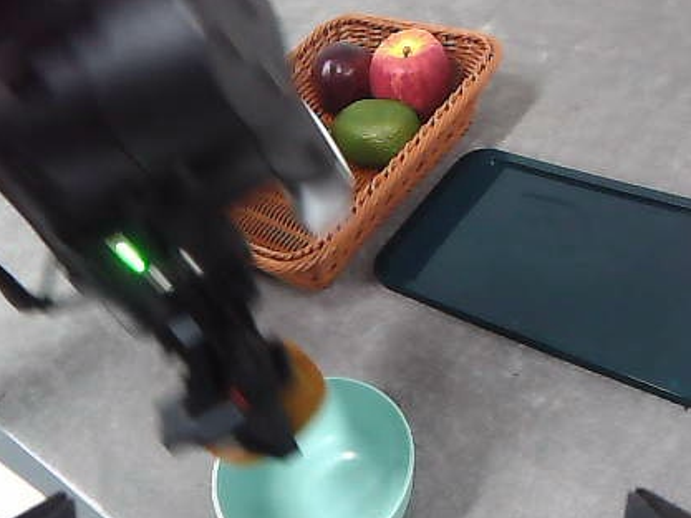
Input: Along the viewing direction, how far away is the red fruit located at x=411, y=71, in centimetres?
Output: 61.0 centimetres
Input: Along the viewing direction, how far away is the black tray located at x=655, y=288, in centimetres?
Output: 50.7 centimetres
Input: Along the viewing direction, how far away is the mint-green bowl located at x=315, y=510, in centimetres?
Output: 46.0 centimetres
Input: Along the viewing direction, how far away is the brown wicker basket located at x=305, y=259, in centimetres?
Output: 52.3 centimetres
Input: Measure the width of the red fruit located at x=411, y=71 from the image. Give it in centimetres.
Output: 6.7 centimetres
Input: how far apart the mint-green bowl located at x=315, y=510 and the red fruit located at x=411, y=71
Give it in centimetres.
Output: 36.4 centimetres
